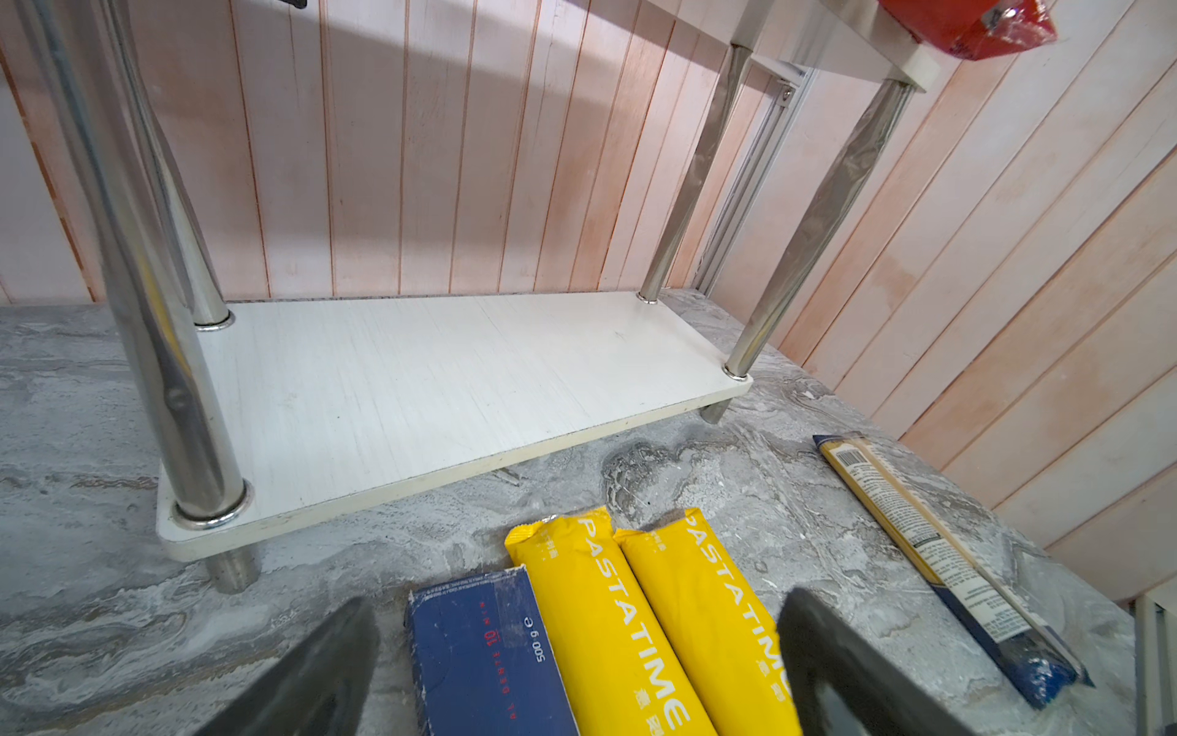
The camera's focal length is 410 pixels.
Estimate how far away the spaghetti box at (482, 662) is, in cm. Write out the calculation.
Actual span: about 6.9 cm
Opposite edges: (414, 676), (550, 650)
Span in the image = sqrt((550 - 414)^2 + (676 - 650)^2) = 138 px
Distance = focal length * actual span / span in the image = 410 * 6.9 / 138 = 20.5 cm
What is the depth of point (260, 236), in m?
0.440
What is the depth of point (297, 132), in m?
0.409
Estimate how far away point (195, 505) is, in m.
0.192
